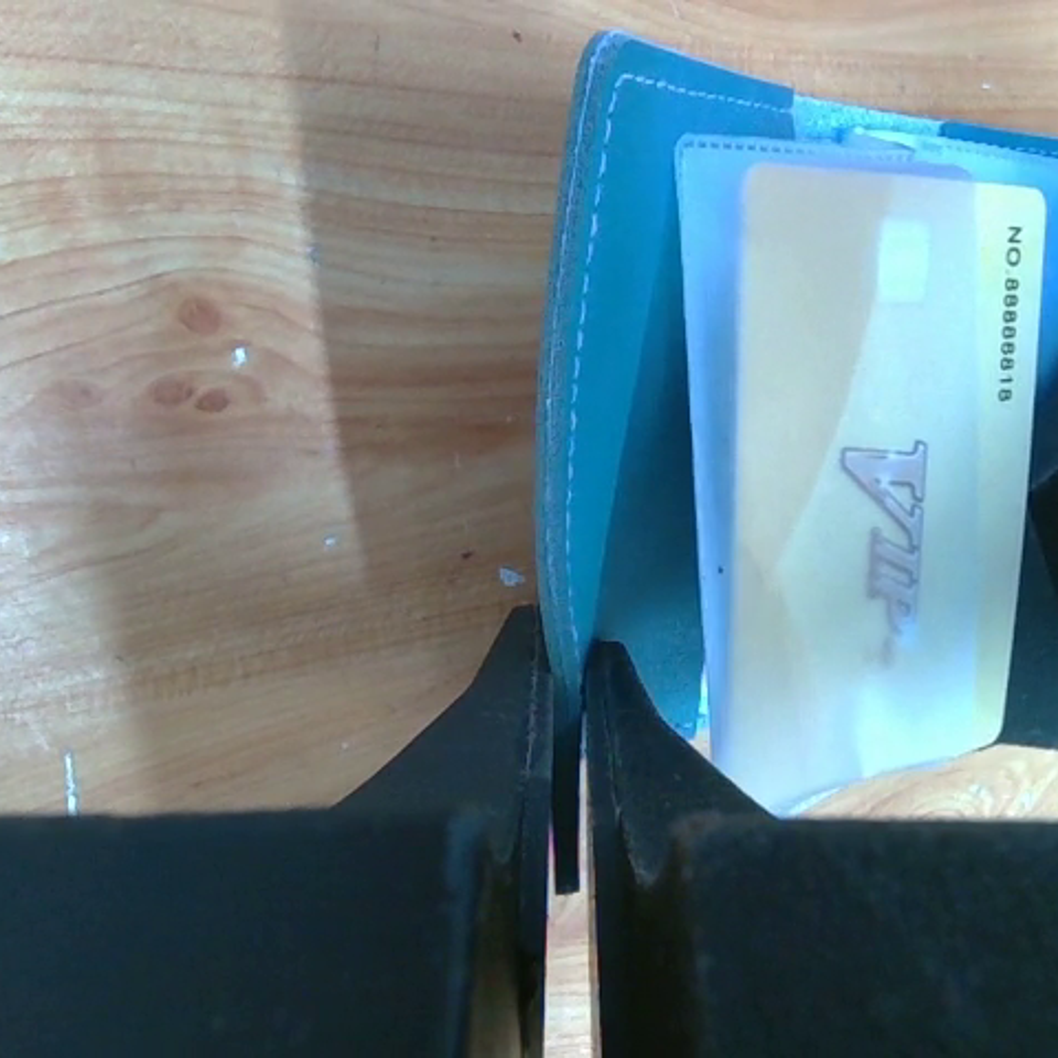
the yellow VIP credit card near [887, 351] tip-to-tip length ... 8.2 centimetres.
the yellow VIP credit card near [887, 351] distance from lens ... 12.3 centimetres.
